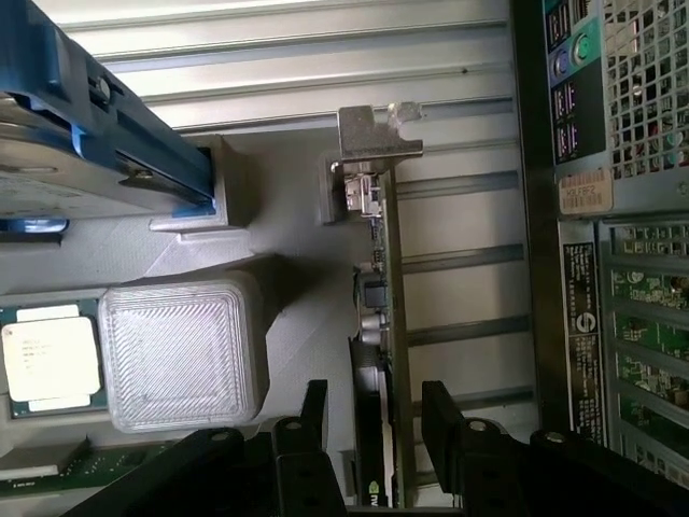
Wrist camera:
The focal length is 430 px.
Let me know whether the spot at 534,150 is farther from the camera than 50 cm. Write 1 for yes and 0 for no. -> 0
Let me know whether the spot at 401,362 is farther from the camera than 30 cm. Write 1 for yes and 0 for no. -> 0
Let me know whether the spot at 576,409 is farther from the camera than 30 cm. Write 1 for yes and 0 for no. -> 0
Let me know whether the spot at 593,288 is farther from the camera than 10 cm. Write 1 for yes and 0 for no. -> 1
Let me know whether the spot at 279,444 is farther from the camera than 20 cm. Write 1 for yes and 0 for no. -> 0
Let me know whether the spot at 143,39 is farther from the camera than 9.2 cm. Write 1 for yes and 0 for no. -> 1
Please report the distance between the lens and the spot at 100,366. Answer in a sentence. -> The spot at 100,366 sits 20.3 cm from the camera.
